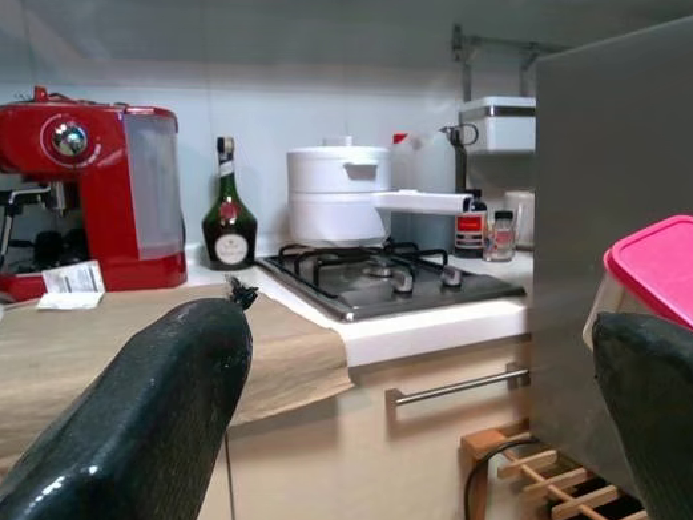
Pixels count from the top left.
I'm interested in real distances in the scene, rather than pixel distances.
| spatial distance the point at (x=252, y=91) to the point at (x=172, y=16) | 17.6 centimeters |
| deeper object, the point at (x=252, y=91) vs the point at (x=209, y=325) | the point at (x=252, y=91) |
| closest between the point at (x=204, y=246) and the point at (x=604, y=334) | the point at (x=604, y=334) |
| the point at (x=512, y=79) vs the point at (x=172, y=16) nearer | the point at (x=172, y=16) |
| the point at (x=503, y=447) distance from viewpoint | 64.5 centimeters |
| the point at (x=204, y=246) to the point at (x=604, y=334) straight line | 97.5 centimeters |
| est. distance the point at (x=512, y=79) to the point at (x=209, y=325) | 129.3 centimeters |
